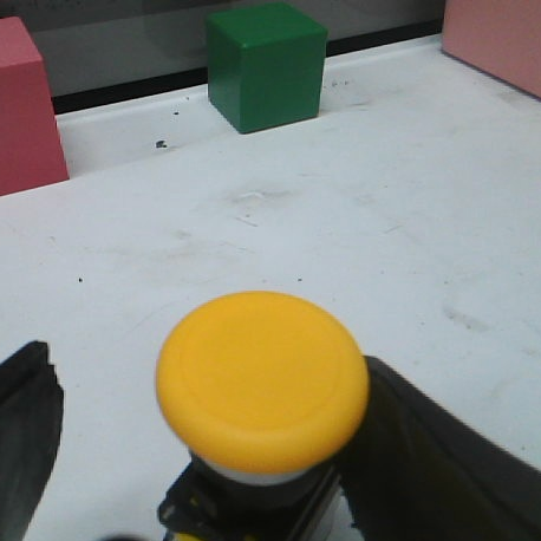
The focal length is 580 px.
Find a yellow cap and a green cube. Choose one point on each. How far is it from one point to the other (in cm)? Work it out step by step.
Yellow cap: at (261, 375), depth ~ 9.9 cm
Green cube: at (267, 50), depth ~ 29.1 cm
Gap across the image ~ 12.5 cm
Depth gap = 29.1 - 9.9 = 19.2 cm
Total distance = sqrt(gap across the image**2 + depth gap**2) = sqrt(12.5**2 + 19.2**2) = 22.9 cm
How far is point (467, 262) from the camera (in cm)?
23.3
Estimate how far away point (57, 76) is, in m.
0.333
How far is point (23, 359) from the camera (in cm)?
10.4
